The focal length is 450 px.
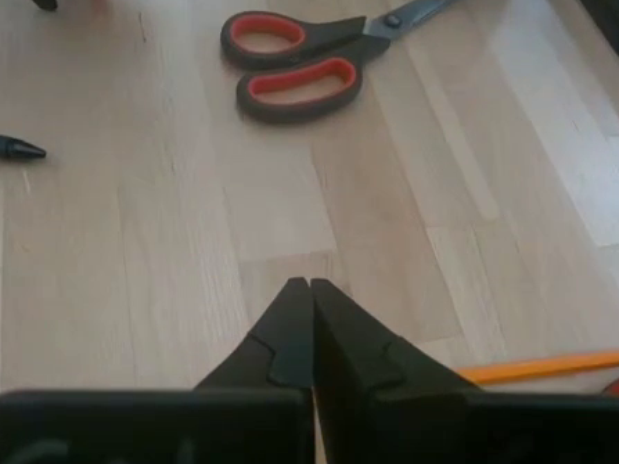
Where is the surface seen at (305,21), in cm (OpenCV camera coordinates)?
(-0.3, -12.6, 27.0)

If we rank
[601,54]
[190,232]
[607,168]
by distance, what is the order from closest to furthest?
[190,232], [607,168], [601,54]

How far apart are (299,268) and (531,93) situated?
0.199m

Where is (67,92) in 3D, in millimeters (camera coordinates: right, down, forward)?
(-118, -68, 206)

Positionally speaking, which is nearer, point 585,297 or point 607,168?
point 585,297

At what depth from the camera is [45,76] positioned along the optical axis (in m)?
0.206

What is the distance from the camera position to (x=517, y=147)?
0.884ft

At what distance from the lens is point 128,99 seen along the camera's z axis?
21.4 centimetres

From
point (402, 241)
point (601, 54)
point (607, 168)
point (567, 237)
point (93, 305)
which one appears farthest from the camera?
point (601, 54)

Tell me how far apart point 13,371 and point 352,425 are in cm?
14.1

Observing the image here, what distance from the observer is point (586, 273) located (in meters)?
0.243

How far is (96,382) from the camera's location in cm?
15.7

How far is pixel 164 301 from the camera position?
0.177m

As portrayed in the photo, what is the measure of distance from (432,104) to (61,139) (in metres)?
0.200

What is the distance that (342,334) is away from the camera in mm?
77

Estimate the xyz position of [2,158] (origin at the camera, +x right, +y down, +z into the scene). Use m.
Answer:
(-0.135, -0.032, 0.183)

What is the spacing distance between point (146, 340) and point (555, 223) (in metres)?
0.216

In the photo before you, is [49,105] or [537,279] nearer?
[49,105]

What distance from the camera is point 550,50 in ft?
1.044

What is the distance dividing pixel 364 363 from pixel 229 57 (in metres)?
0.213

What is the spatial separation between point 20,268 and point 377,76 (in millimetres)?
210

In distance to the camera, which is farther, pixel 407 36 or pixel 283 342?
pixel 407 36

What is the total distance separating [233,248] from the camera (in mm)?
195
